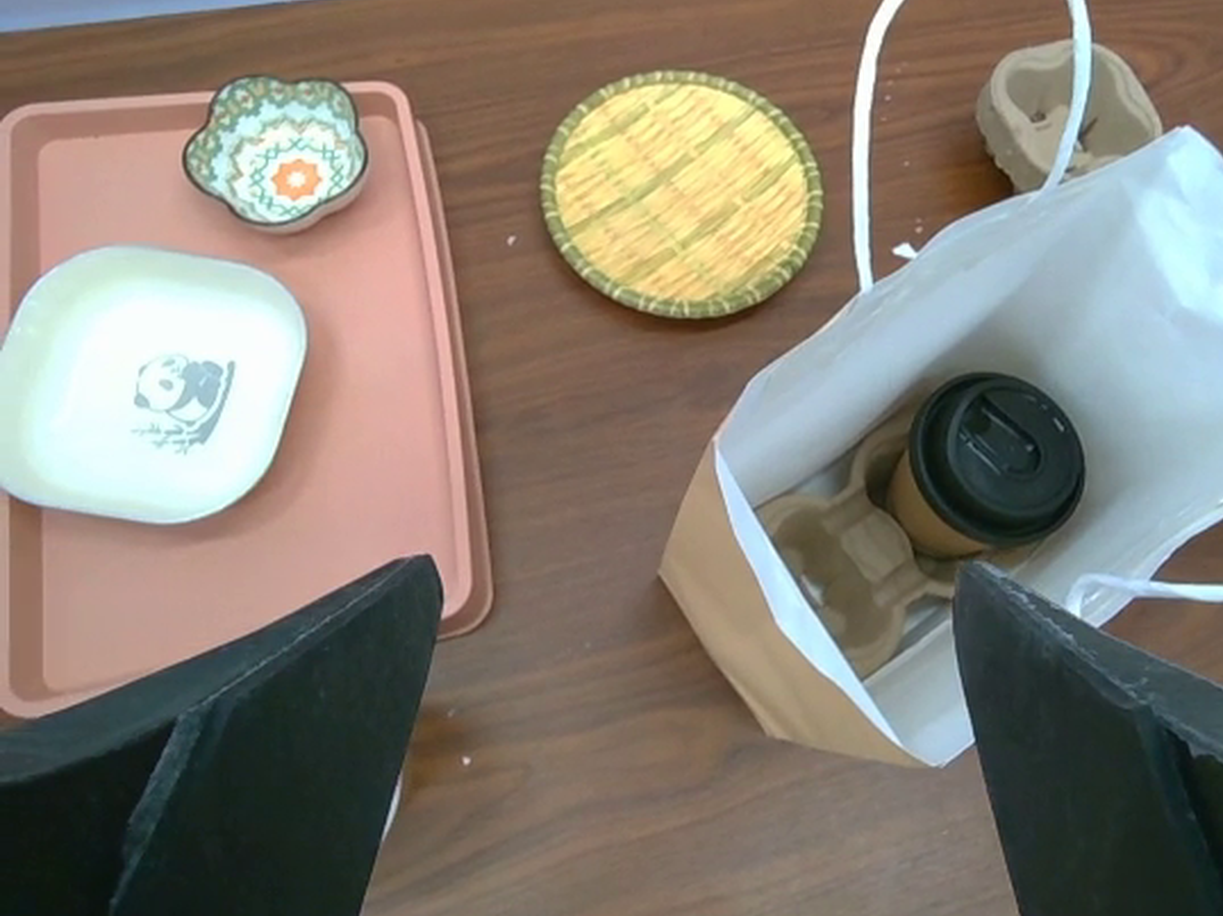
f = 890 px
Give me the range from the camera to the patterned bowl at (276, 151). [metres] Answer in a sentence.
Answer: The patterned bowl at (276, 151) lies at roughly 0.527 metres from the camera.
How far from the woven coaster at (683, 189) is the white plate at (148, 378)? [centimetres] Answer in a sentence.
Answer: The segment joining the white plate at (148, 378) and the woven coaster at (683, 189) has a length of 32.9 centimetres.
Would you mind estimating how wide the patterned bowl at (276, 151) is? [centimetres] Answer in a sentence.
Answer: To fit around the patterned bowl at (276, 151), the fingers should spread 9.9 centimetres.
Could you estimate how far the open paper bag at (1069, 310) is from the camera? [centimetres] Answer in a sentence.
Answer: The camera is separated from the open paper bag at (1069, 310) by 40.7 centimetres.
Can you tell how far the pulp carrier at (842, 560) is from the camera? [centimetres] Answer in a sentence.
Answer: Looking through the camera, the pulp carrier at (842, 560) is about 48.5 centimetres away.
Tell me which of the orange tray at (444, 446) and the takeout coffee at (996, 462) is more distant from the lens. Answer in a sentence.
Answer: Between the orange tray at (444, 446) and the takeout coffee at (996, 462), the greater distance from the camera belongs to the orange tray.
